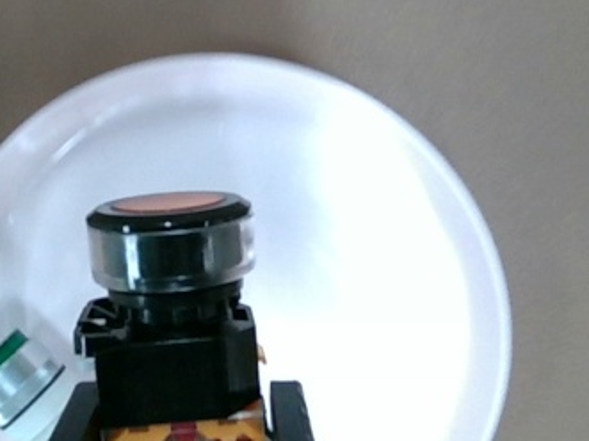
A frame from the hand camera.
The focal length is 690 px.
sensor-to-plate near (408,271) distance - 9 inches
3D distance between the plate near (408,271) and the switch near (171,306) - 5 inches
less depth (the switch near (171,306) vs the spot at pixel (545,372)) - the switch near (171,306)
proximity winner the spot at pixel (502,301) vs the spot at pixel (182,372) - the spot at pixel (182,372)
